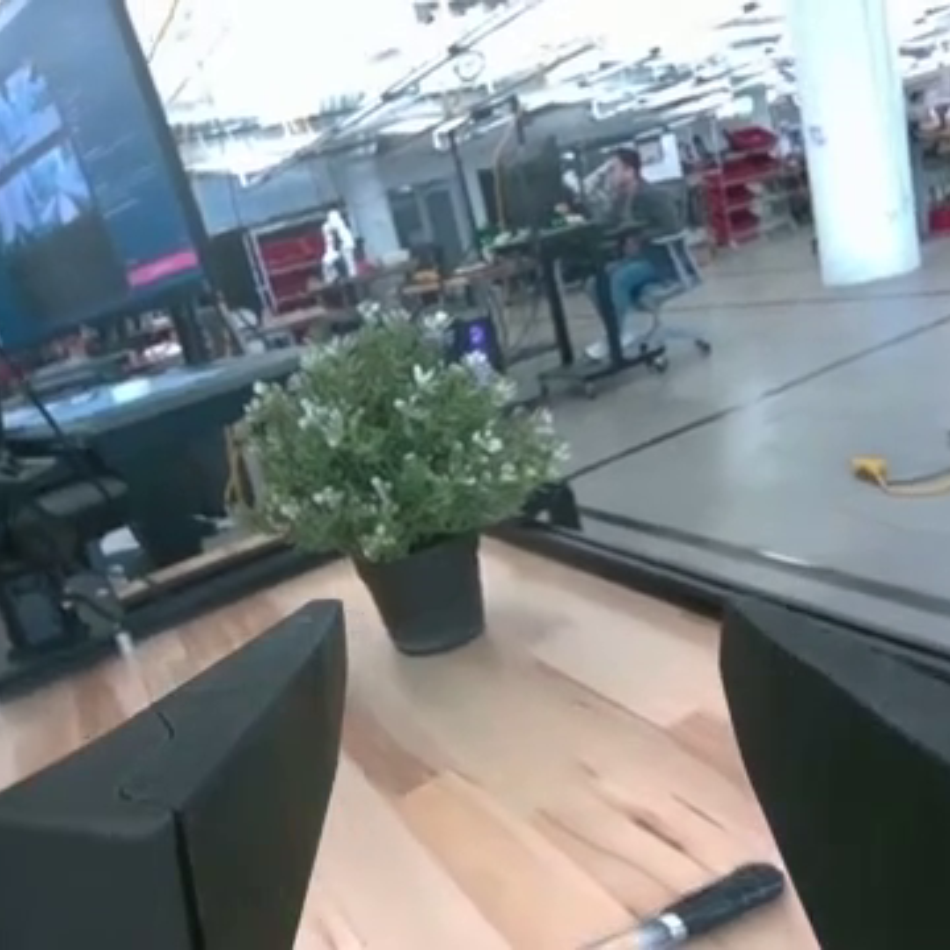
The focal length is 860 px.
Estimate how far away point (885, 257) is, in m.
4.940
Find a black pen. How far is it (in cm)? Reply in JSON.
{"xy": [716, 906], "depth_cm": 30.6}
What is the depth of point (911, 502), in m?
2.647
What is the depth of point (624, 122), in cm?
514.4
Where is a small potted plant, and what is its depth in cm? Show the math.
Location: (399, 452)
Opposite edges: (334, 551), (491, 370)
Span in pixels = √((491 - 334)² + (551 - 370)²) = 240 px
Physical span ≈ 14.7 cm
Depth = focal length × physical span / span in pixels = 860 × 14.7 / 240 = 52.7 cm
